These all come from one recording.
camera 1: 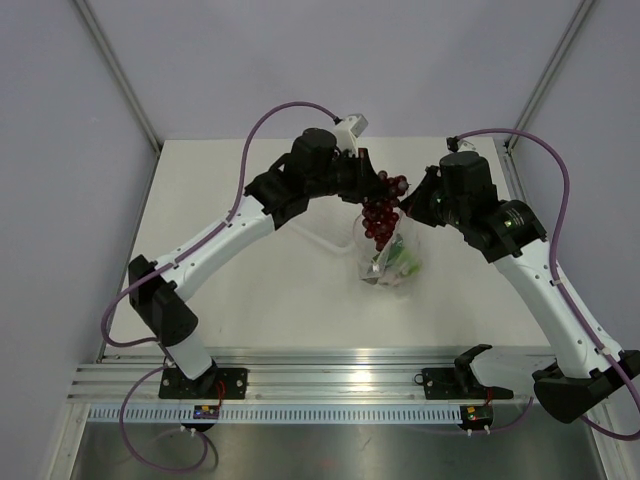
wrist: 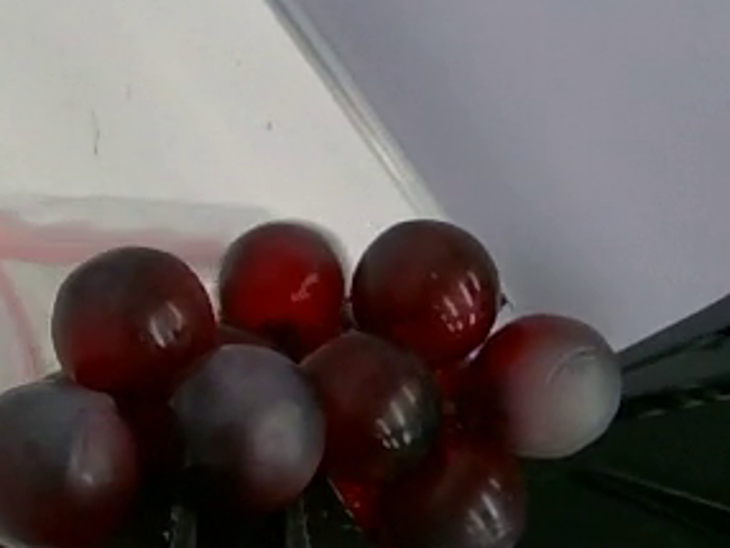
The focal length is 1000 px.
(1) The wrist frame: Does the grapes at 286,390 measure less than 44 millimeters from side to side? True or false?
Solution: true
